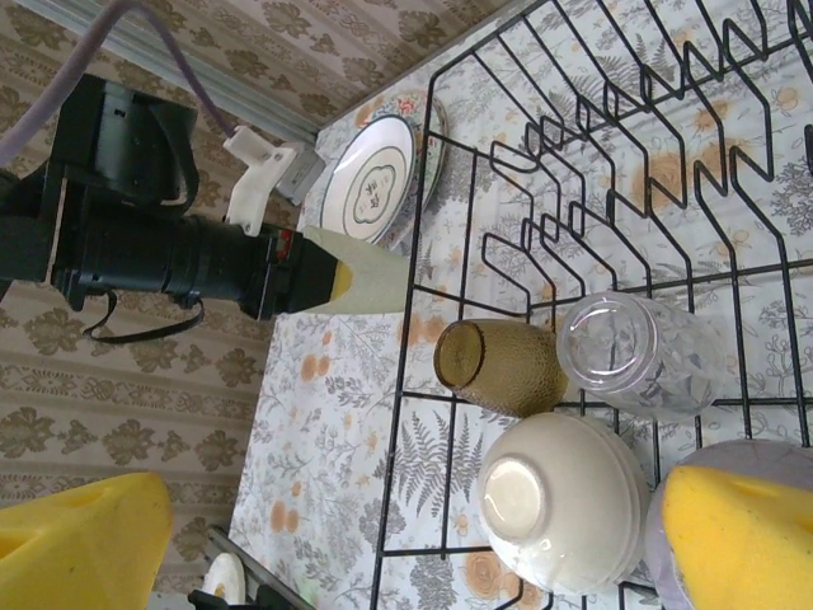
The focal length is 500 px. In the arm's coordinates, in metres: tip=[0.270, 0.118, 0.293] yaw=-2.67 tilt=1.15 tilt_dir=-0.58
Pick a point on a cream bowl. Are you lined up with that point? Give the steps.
Cream bowl: at (563, 494)
Where the gripper would land if lowered straight down: (809, 526)
Gap right in the picture ≈ -0.094 m
Gap up in the picture ≈ 0.020 m
Picture right, in the arm's axes = (cos(yaw), sin(yaw)) = (cos(-2.67), sin(-2.67)) = (-0.891, -0.454)
Picture up, in the arm's axes = (-sin(yaw), cos(yaw)) = (0.454, -0.891)
Move = gap right × picture right + gap up × picture up = -0.094 × (-0.891, -0.454) + 0.020 × (0.454, -0.891) = (0.093, 0.025) m
New position = tip + move = (0.270, 0.118) + (0.093, 0.025) = (0.363, 0.143) m
Length of the move = √(0.093² + 0.025²) = 0.096 m
Lined up (within 0.02 m)? 0.096 ≥ 0.02, so no
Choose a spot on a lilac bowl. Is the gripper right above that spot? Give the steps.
Lilac bowl: at (771, 460)
Where the gripper would land if lowered straight down: (809, 526)
Gap right in the picture ≈ 0.010 m (as if seen from straight overhead; perspective puts the point's pixel left of the landing spot)
Gap up in the picture ≈ 0.025 m
Picture right, in the arm's axes = (cos(yaw), sin(yaw)) = (cos(-2.67), sin(-2.67)) = (-0.891, -0.454)
Picture up, in the arm's axes = (-sin(yaw), cos(yaw)) = (0.454, -0.891)
Move = gap right × picture right + gap up × picture up = 0.010 × (-0.891, -0.454) + 0.025 × (0.454, -0.891) = (0.002, -0.027) m
New position = tip + move = (0.270, 0.118) + (0.002, -0.027) = (0.272, 0.091) m
Length of the move = √(0.002² + (-0.027)²) = 0.027 m
Lined up (within 0.02 m)? 0.027 ≥ 0.02, so no
